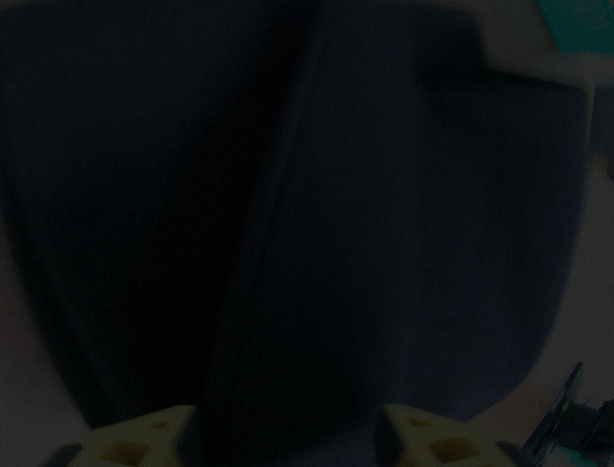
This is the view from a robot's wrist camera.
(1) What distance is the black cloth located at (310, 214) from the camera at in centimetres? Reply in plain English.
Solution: Roughly 9.6 cm from the viewpoint.
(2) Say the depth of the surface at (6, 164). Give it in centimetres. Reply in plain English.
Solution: Roughly 7.5 cm.
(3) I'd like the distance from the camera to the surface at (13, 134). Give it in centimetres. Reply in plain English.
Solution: Roughly 7.5 cm from the viewpoint.
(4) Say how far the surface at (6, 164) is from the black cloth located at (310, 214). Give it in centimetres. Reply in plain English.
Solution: Around 9.5 cm, point to point.
